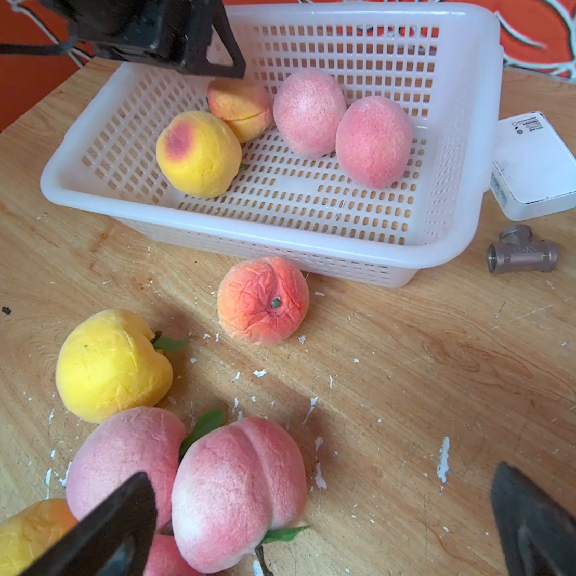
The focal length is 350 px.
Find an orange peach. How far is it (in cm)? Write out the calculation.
Pixel: (264, 300)
Opposite edges: (218, 303), (309, 299)
Size in pixels = sqrt((309 - 218)^2 + (303 - 299)^2) = 91 px
Physical size: about 6.9 cm
Depth = focal length * physical size / size in pixels = 350 * 6.9 / 91 = 26.5 cm
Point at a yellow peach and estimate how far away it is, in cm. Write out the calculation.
Pixel: (198, 148)
Opposite edges: (173, 185), (225, 124)
Size in pixels = sqrt((225 - 173)^2 + (185 - 124)^2) = 80 px
Physical size: about 7.6 cm
Depth = focal length * physical size / size in pixels = 350 * 7.6 / 80 = 33.2 cm
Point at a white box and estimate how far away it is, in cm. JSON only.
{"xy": [541, 183], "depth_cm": 31.6}
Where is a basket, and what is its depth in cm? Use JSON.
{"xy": [413, 53], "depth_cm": 34.8}
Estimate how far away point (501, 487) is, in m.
0.094
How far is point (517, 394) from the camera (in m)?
0.260
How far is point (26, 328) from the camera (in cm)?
35.7
